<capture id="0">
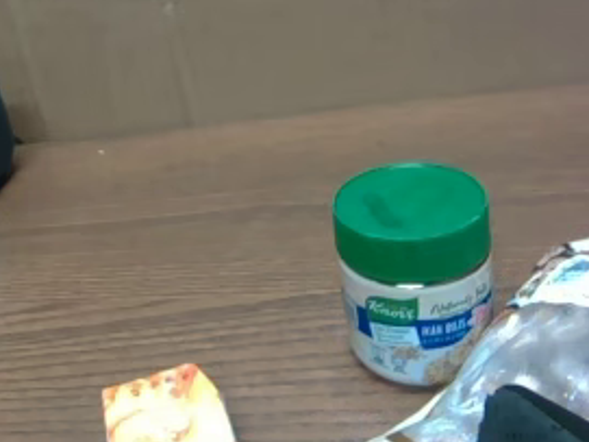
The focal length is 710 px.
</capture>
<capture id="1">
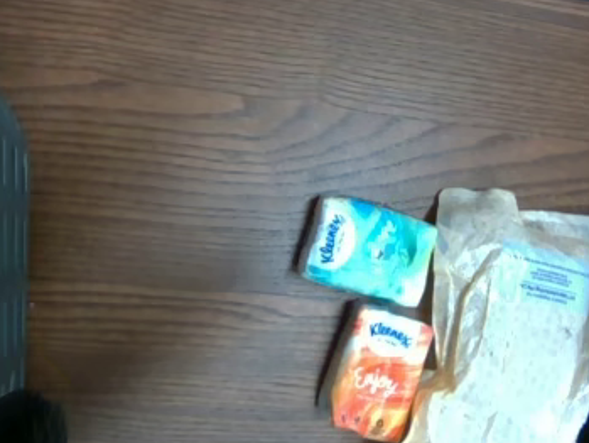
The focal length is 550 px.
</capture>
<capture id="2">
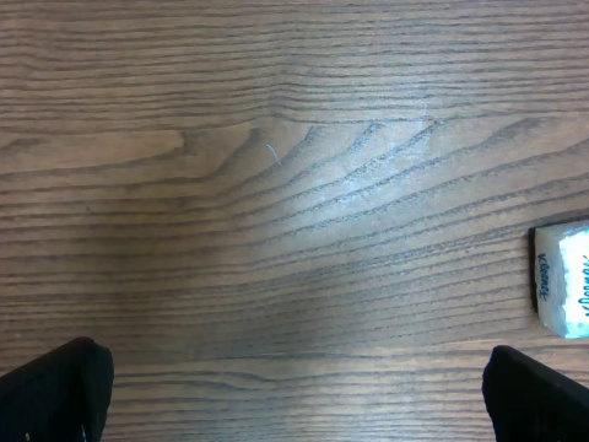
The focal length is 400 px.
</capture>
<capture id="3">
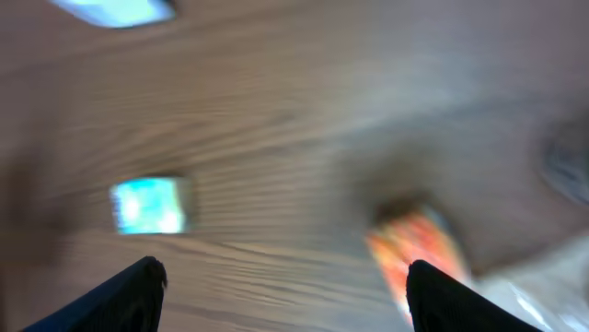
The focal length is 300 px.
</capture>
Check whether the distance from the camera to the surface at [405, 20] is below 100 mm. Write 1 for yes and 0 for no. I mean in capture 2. 0
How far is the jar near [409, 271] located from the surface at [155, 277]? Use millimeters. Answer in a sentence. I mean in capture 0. The jar near [409, 271] and the surface at [155, 277] sit about 192 mm from each other.
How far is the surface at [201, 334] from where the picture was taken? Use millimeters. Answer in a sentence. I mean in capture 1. The surface at [201, 334] is at a depth of 338 mm.
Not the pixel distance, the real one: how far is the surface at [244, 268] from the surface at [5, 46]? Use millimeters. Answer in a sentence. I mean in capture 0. Between the surface at [244, 268] and the surface at [5, 46], the distance is 349 mm.
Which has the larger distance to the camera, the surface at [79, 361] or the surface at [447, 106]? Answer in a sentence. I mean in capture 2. Comparing how far the surface at [79, 361] and the surface at [447, 106] are from the camera, the farther is the surface at [447, 106].
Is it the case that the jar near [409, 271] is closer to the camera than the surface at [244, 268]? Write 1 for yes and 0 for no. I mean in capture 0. 1
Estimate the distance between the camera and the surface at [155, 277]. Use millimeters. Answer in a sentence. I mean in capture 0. The surface at [155, 277] has a depth from the camera of 448 mm.
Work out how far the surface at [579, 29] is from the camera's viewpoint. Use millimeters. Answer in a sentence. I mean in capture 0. From the lens, the surface at [579, 29] is about 586 mm away.
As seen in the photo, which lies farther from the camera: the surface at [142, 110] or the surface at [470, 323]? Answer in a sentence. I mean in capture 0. From the camera's viewpoint, the farther of the surface at [142, 110] and the surface at [470, 323] is the surface at [142, 110].
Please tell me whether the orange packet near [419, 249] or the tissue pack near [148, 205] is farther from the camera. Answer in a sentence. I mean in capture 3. Of the orange packet near [419, 249] and the tissue pack near [148, 205], the one sitting further away is the tissue pack.
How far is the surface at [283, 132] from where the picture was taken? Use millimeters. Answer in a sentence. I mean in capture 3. From the lens, the surface at [283, 132] is about 263 mm away.
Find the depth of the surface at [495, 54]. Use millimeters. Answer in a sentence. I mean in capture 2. As far as I can tell, the surface at [495, 54] is 205 mm from the camera.
